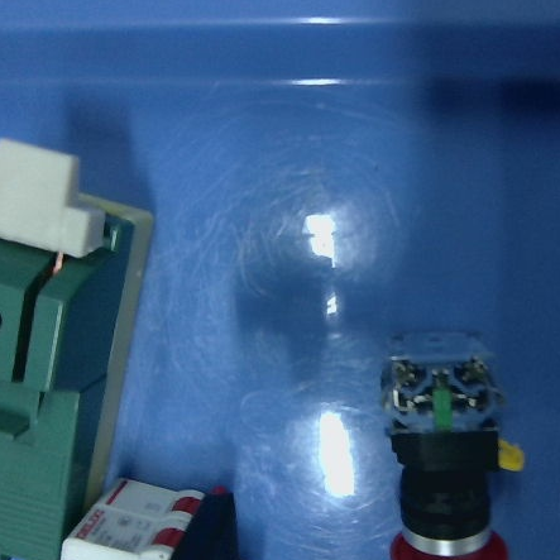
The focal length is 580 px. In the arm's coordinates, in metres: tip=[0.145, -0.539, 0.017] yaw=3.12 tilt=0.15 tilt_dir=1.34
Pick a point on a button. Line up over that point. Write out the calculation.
Button: pixel (419, 556)
Going straight down, the gripper lands at: (410, 502)
Error right in the image ~ 0.002 m
Error up in the image ~ -0.017 m
Image right, in the arm's axes = (cos(yaw), sin(yaw)) = (cos(3.12), sin(3.12)) = (-1.000, 0.022)
Image up, in the arm's axes = (-sin(yaw), cos(yaw)) = (-0.022, -1.000)
Move = error right * image right + error up * image up = 0.002 * (-1.000, 0.022) + (-0.017) * (-0.022, -1.000) = (-0.002, 0.017) m
Target = tip + move = (0.145, -0.539) + (-0.002, 0.017) = (0.143, -0.522) m
Distance to move = sqrt((-0.002)**2 + 0.017**2) = 0.017 m
Lined up already (within 0.02 m)? 0.017 < 0.02, so yes
